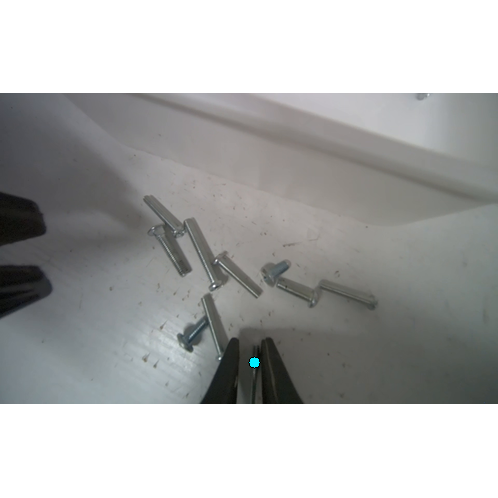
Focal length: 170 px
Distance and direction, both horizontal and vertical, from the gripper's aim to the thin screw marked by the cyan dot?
Right by 0.1 in and down by 0.4 in
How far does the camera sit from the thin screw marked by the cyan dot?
Approx. 3.9 in
